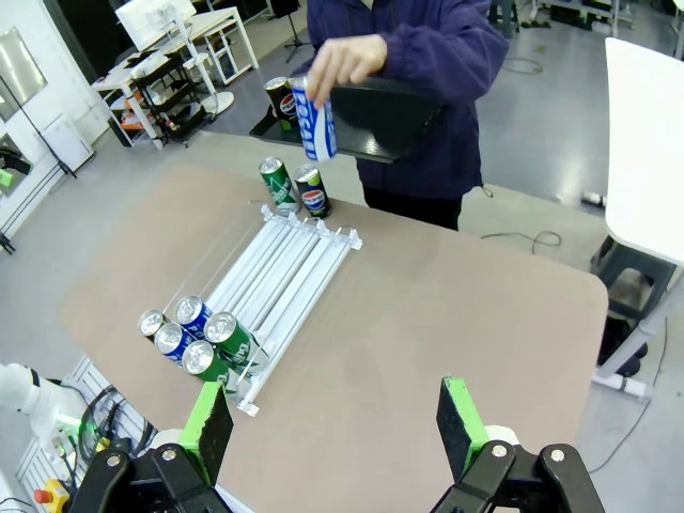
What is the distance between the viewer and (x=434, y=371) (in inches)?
22.49

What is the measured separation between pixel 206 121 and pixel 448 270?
2726mm

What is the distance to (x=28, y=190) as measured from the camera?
10.001 ft

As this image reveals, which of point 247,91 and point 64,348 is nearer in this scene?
point 64,348

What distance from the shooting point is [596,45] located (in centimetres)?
224.8

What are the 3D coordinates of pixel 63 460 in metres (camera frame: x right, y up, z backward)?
(-0.632, -0.443, -0.666)

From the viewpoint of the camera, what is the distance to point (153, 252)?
963 millimetres

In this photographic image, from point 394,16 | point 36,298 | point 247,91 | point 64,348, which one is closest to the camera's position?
point 394,16

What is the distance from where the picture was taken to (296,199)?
2.793 feet

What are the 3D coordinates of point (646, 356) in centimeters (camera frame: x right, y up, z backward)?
(117.8, -33.3, -112.2)

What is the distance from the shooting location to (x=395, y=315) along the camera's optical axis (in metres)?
0.65

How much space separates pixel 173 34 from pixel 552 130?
116.31 inches

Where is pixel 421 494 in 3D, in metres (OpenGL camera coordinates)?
(0.119, -0.314, -0.473)

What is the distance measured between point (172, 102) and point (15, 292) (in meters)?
2.10

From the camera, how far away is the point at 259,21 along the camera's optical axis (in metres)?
4.40

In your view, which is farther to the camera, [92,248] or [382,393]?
[92,248]

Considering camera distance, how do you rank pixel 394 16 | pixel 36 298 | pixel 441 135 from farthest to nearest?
pixel 36 298 > pixel 441 135 > pixel 394 16

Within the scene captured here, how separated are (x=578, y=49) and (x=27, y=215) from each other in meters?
5.40

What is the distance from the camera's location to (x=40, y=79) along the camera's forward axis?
8.858 feet

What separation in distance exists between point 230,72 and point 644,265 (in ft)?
12.06

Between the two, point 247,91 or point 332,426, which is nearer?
point 332,426

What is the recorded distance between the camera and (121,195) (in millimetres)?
2610

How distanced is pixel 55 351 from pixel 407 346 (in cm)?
227.0
